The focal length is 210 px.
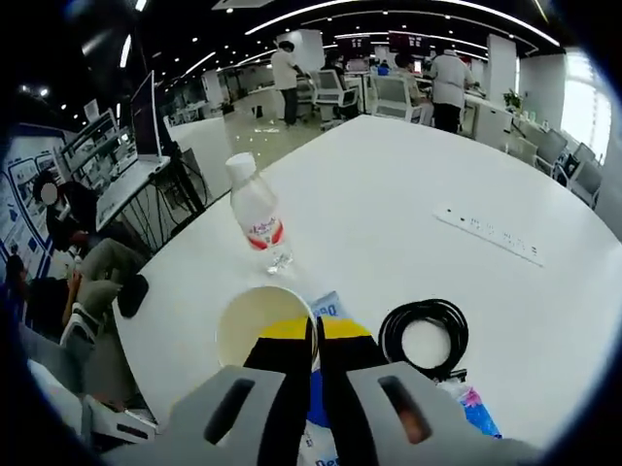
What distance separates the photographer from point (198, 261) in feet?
1.106

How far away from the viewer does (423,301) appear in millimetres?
224

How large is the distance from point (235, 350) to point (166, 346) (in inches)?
8.92

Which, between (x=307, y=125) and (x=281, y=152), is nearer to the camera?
(x=281, y=152)

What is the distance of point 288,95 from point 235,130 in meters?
1.563

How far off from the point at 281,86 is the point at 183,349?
338.5cm

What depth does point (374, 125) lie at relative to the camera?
0.736m

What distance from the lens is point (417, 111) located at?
1.786m

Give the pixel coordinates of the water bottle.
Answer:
(260,224)

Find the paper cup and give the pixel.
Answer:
(260, 326)

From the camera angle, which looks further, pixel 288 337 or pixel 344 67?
pixel 344 67

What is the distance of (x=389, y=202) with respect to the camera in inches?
15.14

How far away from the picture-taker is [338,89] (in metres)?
2.229

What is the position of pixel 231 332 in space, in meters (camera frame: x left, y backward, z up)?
(0.056, -0.120, -0.070)

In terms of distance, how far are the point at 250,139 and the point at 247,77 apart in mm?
3053

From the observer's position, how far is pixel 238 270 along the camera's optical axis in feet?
1.029

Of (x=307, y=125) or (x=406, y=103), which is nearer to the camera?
(x=406, y=103)

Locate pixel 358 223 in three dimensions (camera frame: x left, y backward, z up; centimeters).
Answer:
(-7.6, -35.3, 1.0)

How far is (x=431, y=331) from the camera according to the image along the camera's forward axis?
202 mm
